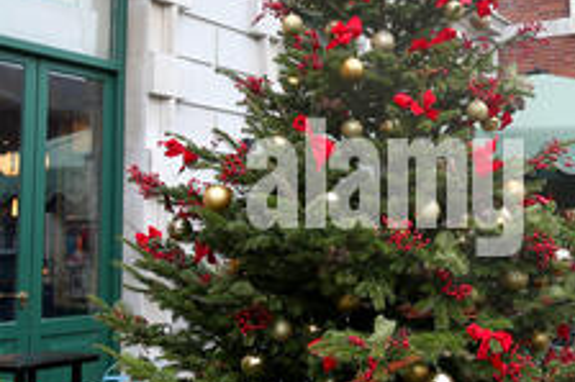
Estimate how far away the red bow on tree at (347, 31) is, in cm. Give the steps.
Edge pixels: (329, 32), (363, 32)
Physical size ≈ 14.7 cm
Size in pixels = 363 − 329 = 34 px
Focal length ≈ 830 px
Distance from the camera = focal length × physical size ÷ size in pixels = 830 × 14.7 ÷ 34 = 358.9 cm
